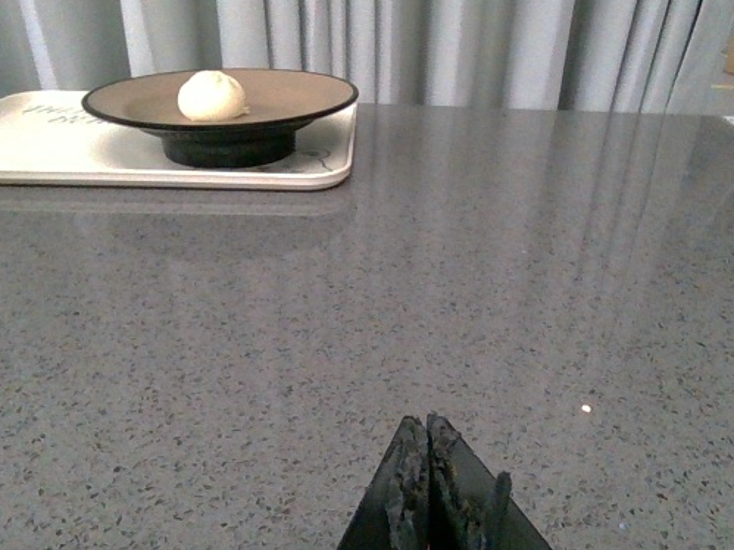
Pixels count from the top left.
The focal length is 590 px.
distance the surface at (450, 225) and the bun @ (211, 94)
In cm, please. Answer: 23.6
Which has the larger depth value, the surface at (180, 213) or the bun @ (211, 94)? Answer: bun @ (211, 94)
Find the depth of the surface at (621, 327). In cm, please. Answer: 28.7
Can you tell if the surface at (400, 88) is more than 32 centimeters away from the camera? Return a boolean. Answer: True
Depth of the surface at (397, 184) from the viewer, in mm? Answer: 460
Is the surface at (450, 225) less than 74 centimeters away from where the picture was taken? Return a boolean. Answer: True
